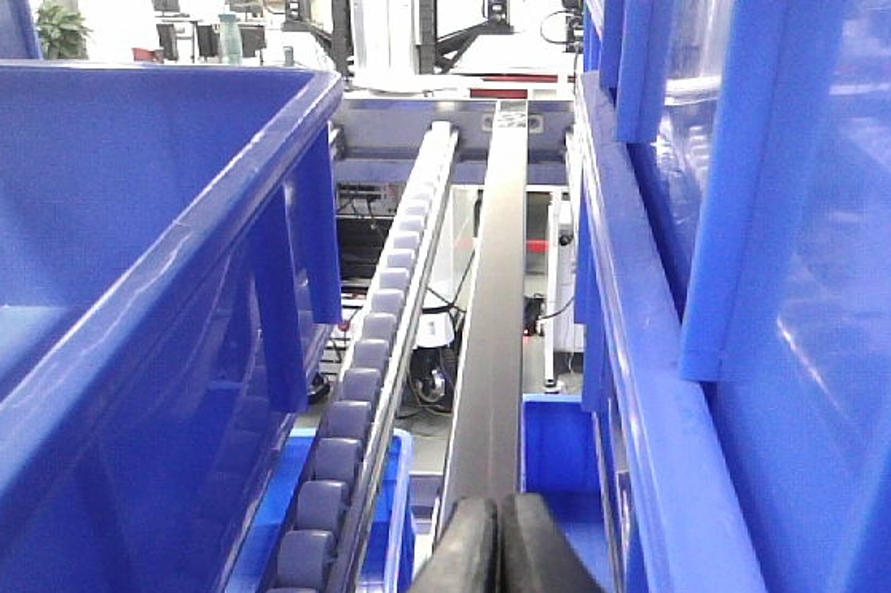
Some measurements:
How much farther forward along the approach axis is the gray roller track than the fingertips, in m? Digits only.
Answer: 0.304
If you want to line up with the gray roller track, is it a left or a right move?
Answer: left
